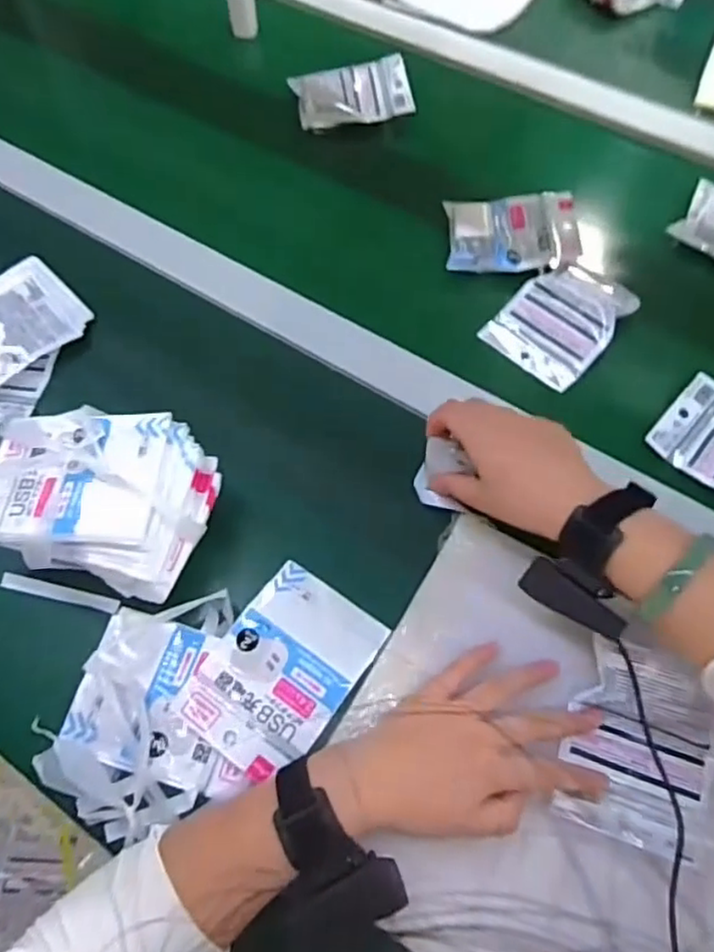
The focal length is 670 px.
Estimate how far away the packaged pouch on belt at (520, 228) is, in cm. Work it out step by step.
Endpoints: (449, 242), (579, 229)
Physical span ≈ 13.2 cm
Apparent span = √((579 - 449)² + (242 - 229)²) = 131 px
Depth = focal length · physical span / apparent span = 670 · 13.2 / 131 = 67.5 cm
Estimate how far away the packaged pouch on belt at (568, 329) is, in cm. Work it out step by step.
Endpoints: (598, 276), (522, 371)
Physical span ≈ 11.4 cm
Apparent span = √((598 - 522)² + (371 - 276)²) = 122 px
Depth = focal length · physical span / apparent span = 670 · 11.4 / 122 = 62.6 cm
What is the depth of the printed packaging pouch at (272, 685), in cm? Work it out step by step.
Endpoints: (340, 593), (219, 754)
Physical span ≈ 14.6 cm
Apparent span = √((340 - 219)² + (754 - 593)²) = 201 px
Depth = focal length · physical span / apparent span = 670 · 14.6 / 201 = 48.7 cm
